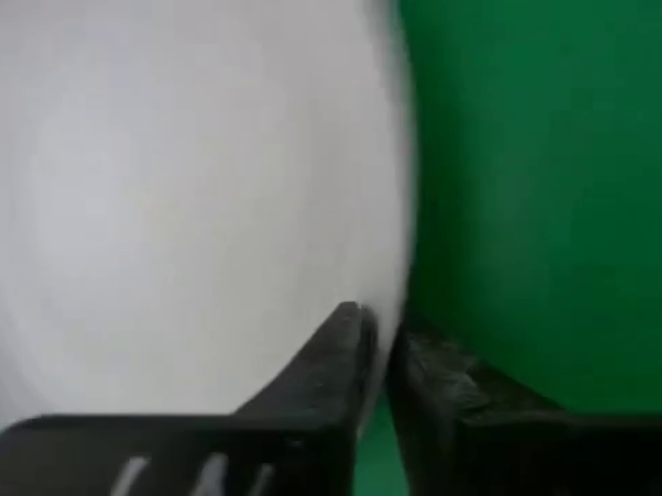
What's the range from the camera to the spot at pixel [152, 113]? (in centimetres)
13.9 centimetres
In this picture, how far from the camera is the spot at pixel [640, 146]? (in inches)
3.6 inches
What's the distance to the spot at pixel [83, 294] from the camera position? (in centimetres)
16.4 centimetres
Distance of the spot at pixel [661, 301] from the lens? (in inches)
3.5 inches
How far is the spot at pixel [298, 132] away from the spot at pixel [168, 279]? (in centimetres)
6.6 centimetres
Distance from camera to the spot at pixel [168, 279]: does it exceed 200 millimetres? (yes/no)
no
